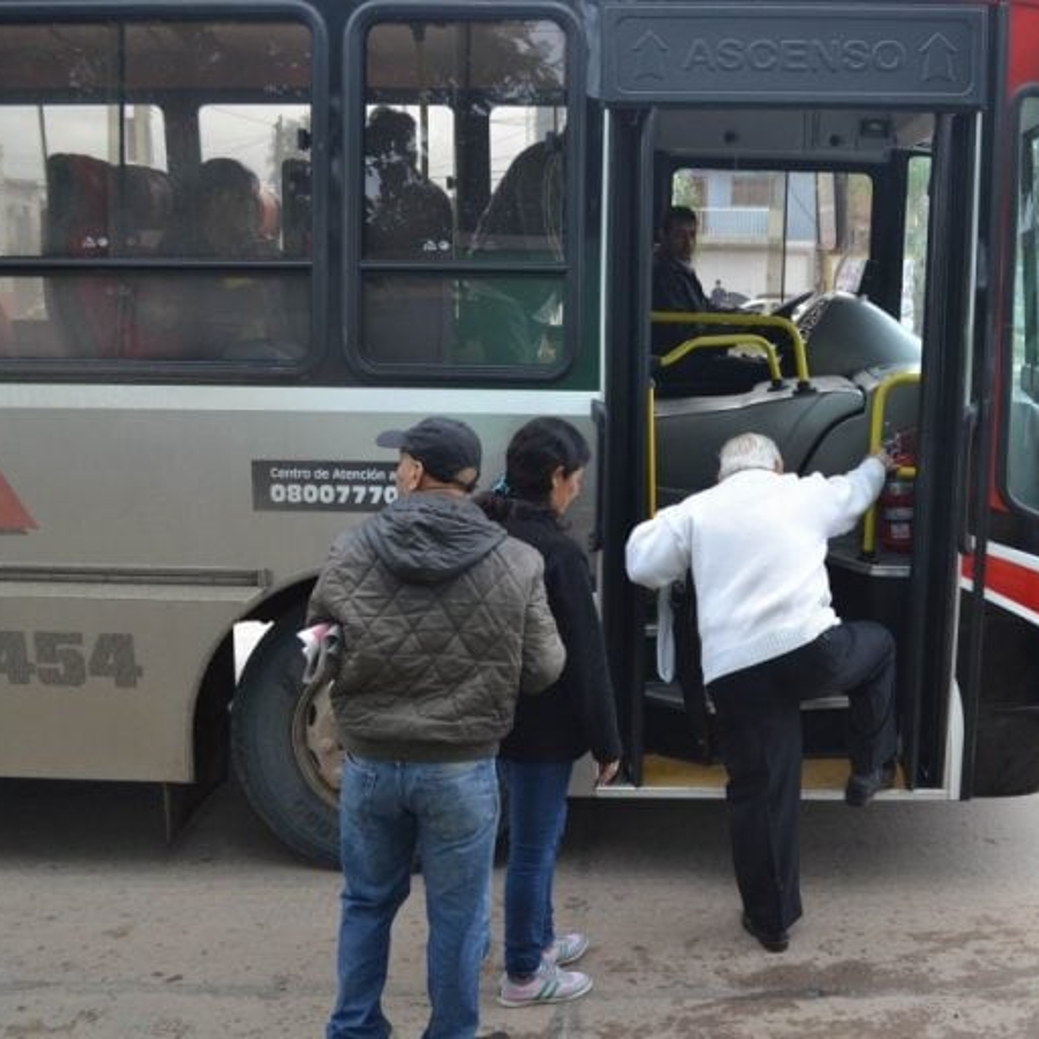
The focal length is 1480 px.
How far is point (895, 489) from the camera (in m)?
4.773
